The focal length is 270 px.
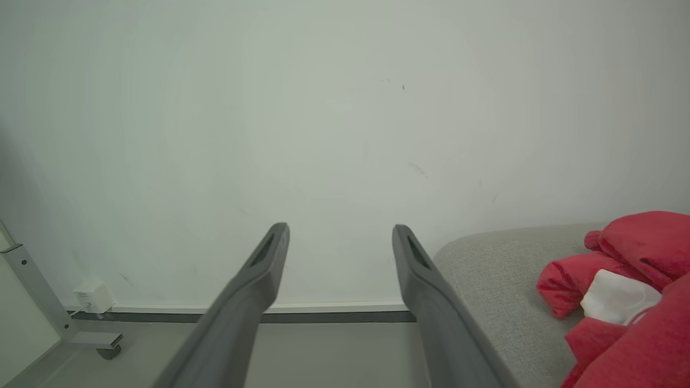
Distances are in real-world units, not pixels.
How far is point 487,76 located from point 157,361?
1.053 meters

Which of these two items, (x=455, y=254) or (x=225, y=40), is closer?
(x=455, y=254)

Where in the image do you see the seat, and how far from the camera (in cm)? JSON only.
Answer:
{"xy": [501, 290], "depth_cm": 32.3}

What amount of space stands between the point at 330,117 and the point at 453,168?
27.7 cm

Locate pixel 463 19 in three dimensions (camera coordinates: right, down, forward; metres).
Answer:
(0.212, -0.342, 0.439)

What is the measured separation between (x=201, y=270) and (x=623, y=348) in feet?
2.759

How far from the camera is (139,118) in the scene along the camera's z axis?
1.947 feet

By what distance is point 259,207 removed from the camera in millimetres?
646

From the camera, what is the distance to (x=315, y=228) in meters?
0.649

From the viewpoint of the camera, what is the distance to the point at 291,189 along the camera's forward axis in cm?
61.5

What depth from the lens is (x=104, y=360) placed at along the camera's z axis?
740 mm

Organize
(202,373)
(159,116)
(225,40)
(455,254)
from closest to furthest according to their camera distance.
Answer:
(202,373) → (455,254) → (225,40) → (159,116)

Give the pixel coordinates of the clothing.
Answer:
(631, 302)

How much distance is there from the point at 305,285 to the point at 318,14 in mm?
624

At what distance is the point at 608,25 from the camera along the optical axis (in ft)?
1.325

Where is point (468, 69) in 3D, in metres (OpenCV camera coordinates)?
(0.232, -0.268, 0.469)

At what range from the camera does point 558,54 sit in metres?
0.436

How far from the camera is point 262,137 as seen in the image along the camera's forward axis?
0.572 m

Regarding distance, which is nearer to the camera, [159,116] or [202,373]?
[202,373]
